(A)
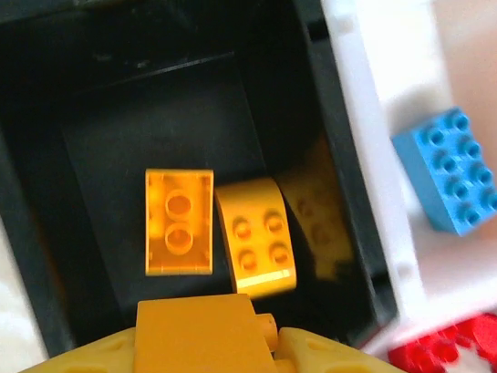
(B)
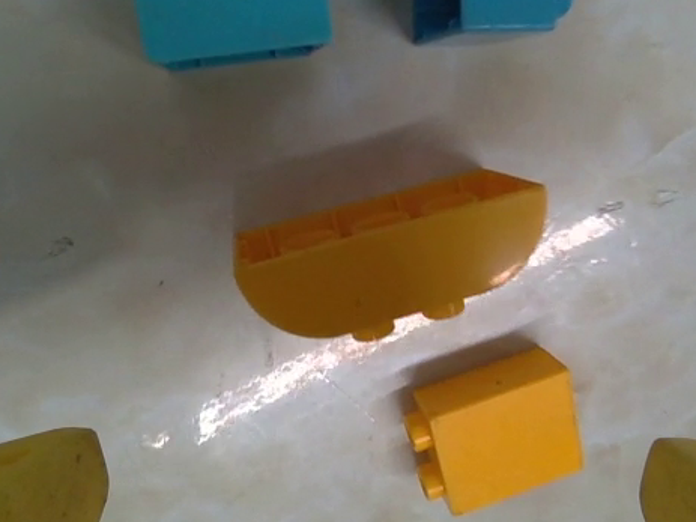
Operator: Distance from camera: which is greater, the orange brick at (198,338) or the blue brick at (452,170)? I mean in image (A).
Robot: The blue brick
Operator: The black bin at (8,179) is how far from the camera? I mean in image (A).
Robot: About 10.9 centimeters
